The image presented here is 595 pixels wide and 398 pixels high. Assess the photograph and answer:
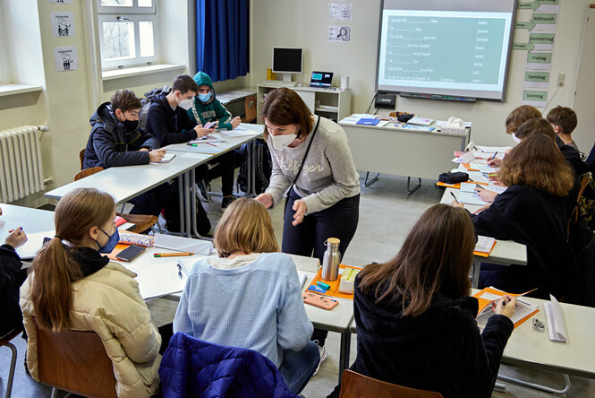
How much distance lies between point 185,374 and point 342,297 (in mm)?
788

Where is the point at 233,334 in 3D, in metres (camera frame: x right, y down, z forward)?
(-0.19, 0.41, 1.65)

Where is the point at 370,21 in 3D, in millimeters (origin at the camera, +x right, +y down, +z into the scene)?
(896, -2169, 6676)

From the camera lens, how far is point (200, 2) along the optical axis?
609cm

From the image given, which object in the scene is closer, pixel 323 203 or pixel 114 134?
pixel 323 203

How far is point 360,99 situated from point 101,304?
18.7 ft

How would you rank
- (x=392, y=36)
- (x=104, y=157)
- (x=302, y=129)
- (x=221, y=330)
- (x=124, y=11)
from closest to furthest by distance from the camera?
(x=221, y=330)
(x=302, y=129)
(x=104, y=157)
(x=124, y=11)
(x=392, y=36)

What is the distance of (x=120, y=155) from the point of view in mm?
3740

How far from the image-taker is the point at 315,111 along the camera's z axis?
23.2 feet

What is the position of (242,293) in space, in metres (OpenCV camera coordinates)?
(-0.16, 0.28, 1.62)

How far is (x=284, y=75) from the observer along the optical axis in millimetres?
7219

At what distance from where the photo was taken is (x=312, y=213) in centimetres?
269

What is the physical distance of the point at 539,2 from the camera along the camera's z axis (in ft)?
19.5

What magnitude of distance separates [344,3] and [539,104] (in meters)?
2.61

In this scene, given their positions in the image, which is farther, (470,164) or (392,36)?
(392,36)

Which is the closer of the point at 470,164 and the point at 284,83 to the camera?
the point at 470,164

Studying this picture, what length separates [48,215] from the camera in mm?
2904

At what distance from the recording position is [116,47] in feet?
18.3

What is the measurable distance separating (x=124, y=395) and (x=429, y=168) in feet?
13.7

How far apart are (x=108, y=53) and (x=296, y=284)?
181 inches

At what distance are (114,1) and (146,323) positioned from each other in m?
4.54

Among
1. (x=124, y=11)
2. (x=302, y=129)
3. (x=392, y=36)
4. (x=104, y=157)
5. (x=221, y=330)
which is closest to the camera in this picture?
(x=221, y=330)

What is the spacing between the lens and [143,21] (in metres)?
5.91
